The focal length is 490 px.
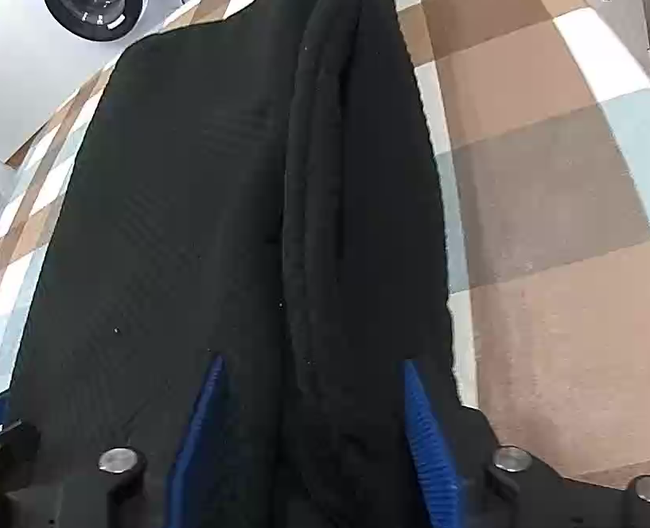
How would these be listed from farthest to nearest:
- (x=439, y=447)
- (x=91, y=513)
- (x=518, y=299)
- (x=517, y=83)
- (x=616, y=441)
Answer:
(x=517, y=83)
(x=518, y=299)
(x=616, y=441)
(x=439, y=447)
(x=91, y=513)

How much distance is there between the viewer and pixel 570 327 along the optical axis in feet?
0.477

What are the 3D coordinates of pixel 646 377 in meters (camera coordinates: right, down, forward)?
(0.099, 0.036, 0.124)

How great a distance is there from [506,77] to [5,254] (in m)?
0.482

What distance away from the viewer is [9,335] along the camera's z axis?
0.332 meters

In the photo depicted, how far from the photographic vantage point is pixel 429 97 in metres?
0.232

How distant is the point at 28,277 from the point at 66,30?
8.401 ft

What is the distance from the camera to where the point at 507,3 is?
0.803 ft

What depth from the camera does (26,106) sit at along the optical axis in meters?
2.658

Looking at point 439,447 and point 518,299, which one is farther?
point 518,299

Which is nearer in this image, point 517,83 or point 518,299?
point 518,299

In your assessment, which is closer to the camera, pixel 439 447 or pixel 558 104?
pixel 439 447

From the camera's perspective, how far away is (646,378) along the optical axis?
0.405 feet

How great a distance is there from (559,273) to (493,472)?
10.4cm

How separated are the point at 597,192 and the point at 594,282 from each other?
38mm

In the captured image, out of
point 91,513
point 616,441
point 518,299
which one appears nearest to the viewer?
point 91,513

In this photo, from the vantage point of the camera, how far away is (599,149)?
6.73 inches

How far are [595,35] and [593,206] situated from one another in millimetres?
108

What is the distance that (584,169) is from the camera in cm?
17.1

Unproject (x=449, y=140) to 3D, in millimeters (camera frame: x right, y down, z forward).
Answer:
(57, -56, 212)

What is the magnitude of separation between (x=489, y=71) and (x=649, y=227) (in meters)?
0.119

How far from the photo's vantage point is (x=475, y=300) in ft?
0.549

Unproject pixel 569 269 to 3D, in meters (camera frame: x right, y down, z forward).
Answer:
(0.085, 0.003, 0.155)
